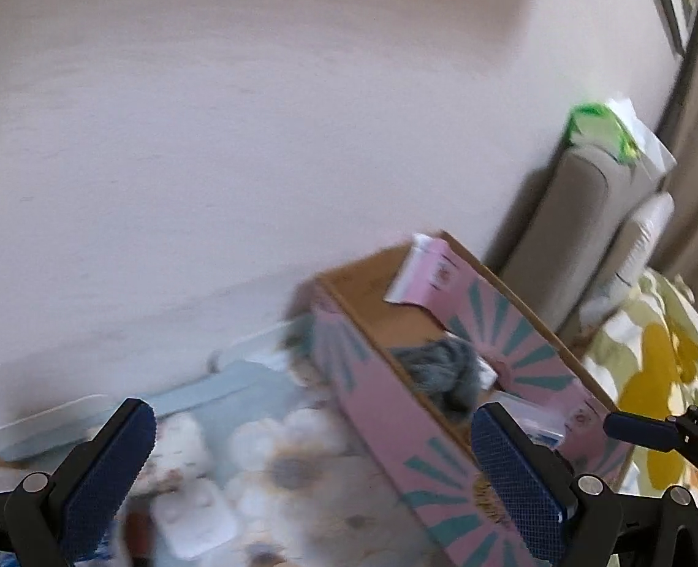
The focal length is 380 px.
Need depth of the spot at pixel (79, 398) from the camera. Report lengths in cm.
24.4 centimeters
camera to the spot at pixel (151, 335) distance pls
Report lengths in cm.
24.9 centimeters
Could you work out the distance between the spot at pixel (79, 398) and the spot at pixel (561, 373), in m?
0.428 meters
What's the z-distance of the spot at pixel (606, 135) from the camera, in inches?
17.5 inches
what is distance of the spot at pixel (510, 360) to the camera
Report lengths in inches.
13.8 inches
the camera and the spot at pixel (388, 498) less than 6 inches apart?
No
